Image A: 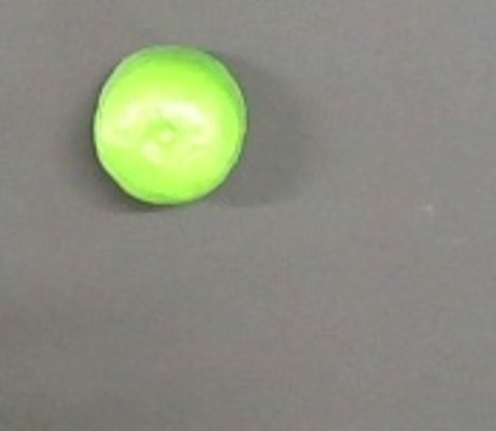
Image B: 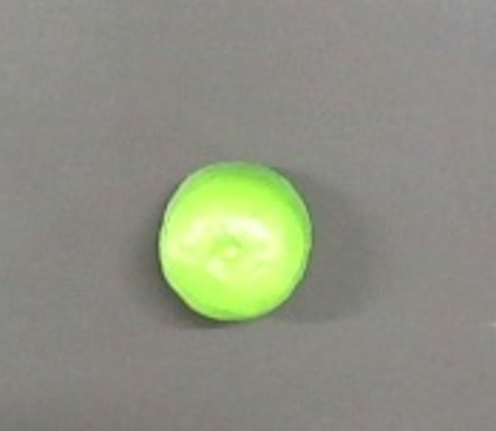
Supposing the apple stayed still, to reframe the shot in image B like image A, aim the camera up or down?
Down.
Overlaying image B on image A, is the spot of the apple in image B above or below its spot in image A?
Below.
